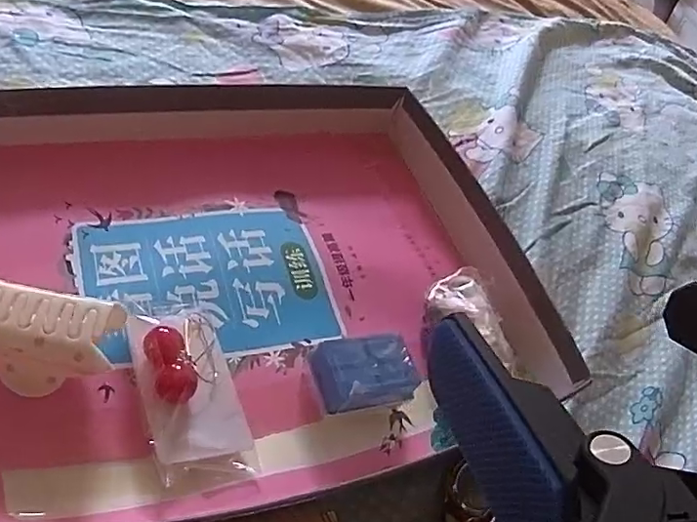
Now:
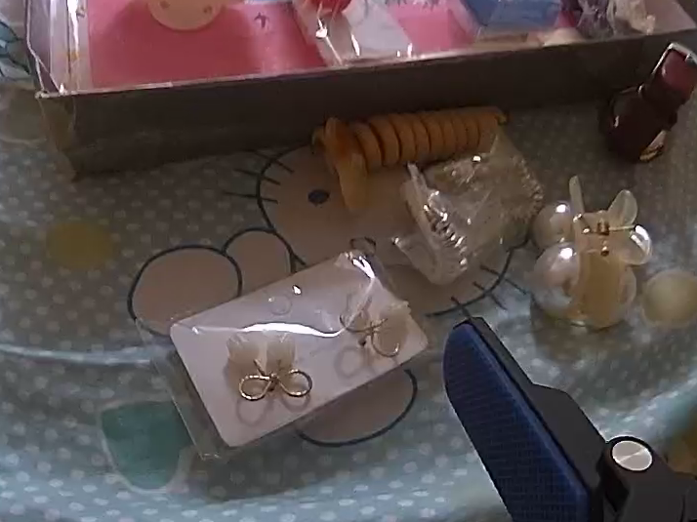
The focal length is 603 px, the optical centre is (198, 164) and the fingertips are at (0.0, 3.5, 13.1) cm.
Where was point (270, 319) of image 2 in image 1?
out of view
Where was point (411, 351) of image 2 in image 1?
out of view
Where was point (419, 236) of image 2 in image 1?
out of view
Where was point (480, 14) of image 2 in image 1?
[330, 403]
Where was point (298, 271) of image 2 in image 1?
out of view
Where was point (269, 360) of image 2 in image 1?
out of view
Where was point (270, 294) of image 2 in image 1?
out of view
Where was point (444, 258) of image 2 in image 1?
out of view
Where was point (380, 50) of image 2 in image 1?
[216, 449]
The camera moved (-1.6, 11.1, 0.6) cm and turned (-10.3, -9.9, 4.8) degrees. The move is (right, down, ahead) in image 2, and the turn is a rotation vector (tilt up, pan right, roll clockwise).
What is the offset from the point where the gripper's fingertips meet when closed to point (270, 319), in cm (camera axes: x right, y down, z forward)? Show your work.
Same point in image 1: out of view, so can't triangulate
Depth by eye ≈ 15.9 cm
Right of the camera ≈ 2.0 cm
Down from the camera ≈ 4.2 cm
Offset = (right, down, depth) − fingertips = (2.0, 4.2, 15.9) − (0.0, 3.5, 13.1) = (2.0, 0.7, 2.8) cm
Between the fingers? no
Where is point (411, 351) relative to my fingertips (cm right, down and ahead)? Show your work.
Same point in image 1: out of view, so can't triangulate
Depth by eye ≈ 15.2 cm
Right of the camera ≈ 5.8 cm
Down from the camera ≈ 5.1 cm
Offset = (right, down, depth) − fingertips = (5.8, 5.1, 15.2) − (0.0, 3.5, 13.1) = (5.8, 1.6, 2.1) cm
Between the fingers? no
